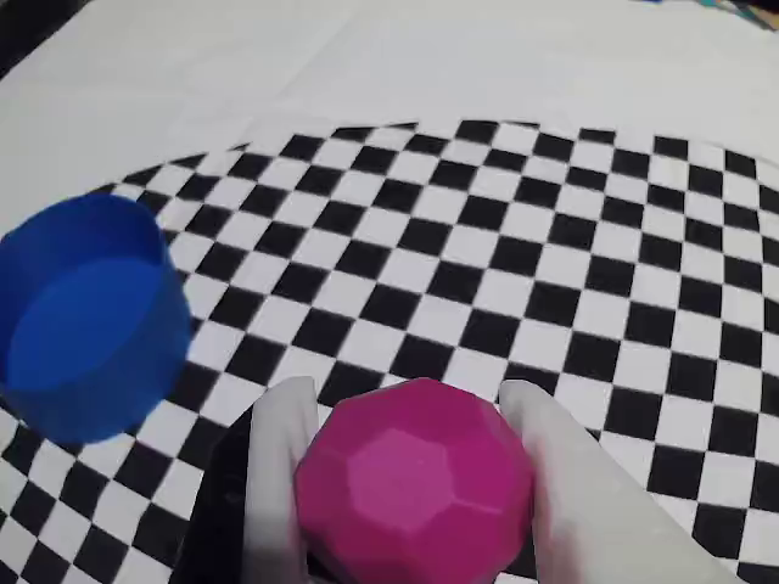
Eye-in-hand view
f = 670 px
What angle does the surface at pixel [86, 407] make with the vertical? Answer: 0°.
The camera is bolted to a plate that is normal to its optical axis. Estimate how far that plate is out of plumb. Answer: 50°.
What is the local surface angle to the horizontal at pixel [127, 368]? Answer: 88°.
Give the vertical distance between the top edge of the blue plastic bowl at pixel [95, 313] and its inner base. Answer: 3.9 cm.
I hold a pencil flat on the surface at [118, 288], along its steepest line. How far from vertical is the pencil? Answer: 89°.
